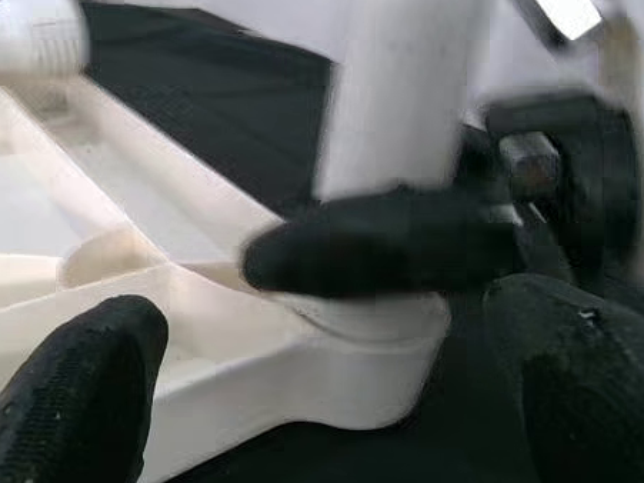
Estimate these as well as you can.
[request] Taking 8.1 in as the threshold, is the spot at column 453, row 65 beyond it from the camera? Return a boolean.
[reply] False
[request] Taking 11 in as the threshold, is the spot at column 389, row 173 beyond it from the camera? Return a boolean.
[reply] False
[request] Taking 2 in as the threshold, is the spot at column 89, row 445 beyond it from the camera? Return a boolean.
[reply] True
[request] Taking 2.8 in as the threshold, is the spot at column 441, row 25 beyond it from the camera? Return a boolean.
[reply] True
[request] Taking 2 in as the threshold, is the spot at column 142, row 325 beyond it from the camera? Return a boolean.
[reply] True
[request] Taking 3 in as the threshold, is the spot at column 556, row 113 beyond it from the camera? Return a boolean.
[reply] True
